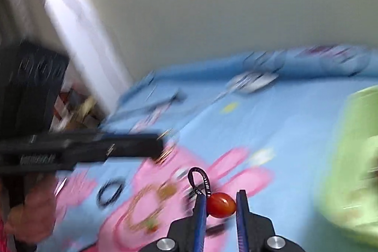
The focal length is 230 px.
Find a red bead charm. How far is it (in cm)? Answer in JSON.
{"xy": [221, 205], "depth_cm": 14.9}
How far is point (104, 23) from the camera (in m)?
0.669
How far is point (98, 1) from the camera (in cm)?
60.3
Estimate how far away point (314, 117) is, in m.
0.285
